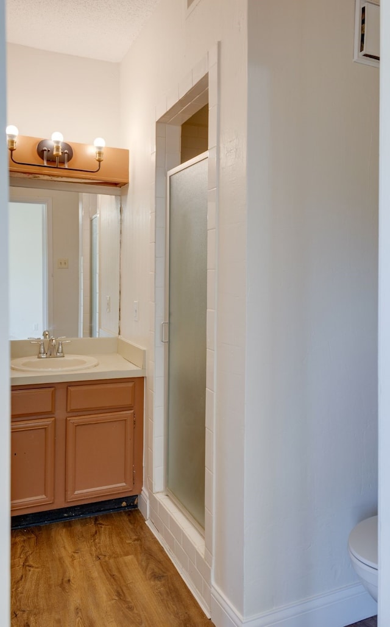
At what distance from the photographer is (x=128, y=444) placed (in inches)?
108

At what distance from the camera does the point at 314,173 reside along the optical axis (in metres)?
1.72

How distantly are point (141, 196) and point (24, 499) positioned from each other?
1.79m

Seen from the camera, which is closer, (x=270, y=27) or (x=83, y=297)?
(x=270, y=27)

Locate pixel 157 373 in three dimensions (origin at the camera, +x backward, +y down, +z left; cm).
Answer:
(-255, 32, 20)

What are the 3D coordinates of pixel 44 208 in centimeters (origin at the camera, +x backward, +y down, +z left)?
(-296, -65, 94)

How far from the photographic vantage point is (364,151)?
1.82m

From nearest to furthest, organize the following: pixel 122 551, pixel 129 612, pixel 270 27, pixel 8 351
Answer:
pixel 8 351 < pixel 270 27 < pixel 129 612 < pixel 122 551

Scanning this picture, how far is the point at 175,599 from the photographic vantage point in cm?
199

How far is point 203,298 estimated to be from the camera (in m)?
2.09

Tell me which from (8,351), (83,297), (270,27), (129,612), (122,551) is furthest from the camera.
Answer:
(83,297)

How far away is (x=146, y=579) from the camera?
213 cm

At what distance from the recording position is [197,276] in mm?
2146

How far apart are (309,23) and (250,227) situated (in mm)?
767

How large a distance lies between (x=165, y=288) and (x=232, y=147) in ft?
3.29

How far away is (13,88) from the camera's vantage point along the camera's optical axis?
2.85m

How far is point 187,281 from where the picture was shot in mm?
2256

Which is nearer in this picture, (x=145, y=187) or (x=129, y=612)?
(x=129, y=612)

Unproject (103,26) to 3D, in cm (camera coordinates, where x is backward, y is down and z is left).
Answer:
(-263, -159, 51)

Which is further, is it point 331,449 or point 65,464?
point 65,464

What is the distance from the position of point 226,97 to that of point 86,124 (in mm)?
1603

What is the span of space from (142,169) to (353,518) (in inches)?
81.6

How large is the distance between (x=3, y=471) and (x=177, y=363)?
5.73 ft
